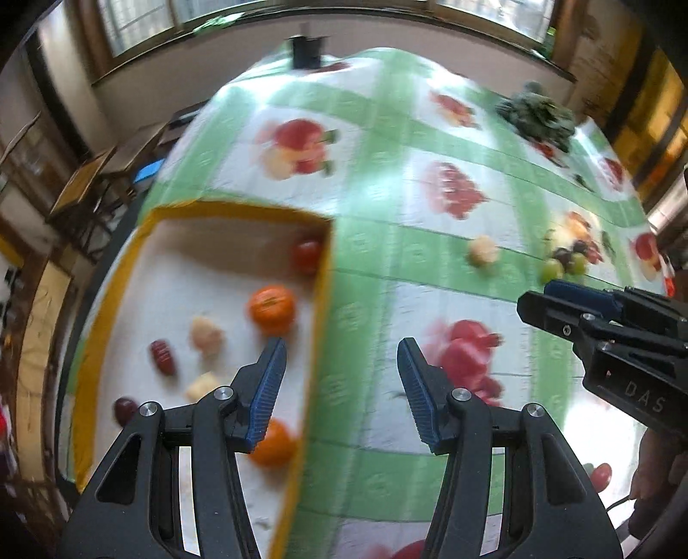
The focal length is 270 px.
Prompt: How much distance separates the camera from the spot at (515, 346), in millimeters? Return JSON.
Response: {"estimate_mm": 190}

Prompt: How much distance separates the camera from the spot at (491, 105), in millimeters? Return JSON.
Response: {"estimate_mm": 376}

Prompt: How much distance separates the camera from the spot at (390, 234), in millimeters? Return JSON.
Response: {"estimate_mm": 239}

